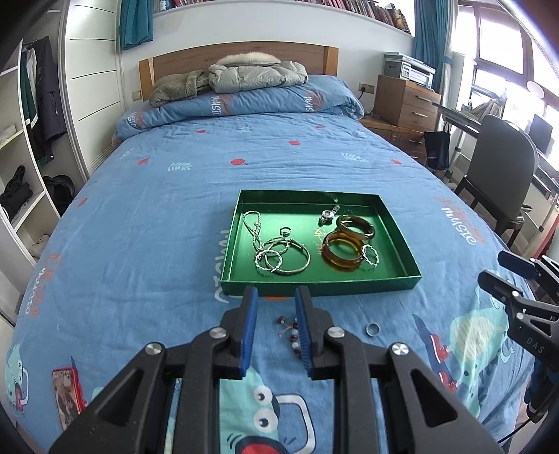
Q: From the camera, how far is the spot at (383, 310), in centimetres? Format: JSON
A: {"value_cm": 26.9}
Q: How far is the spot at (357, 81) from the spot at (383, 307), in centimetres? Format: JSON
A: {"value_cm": 196.2}
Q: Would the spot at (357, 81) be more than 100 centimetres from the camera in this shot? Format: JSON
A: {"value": true}
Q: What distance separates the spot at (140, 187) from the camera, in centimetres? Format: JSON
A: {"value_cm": 50.9}
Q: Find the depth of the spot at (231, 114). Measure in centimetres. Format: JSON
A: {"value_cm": 104.9}
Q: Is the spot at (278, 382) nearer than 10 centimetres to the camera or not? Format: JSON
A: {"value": false}
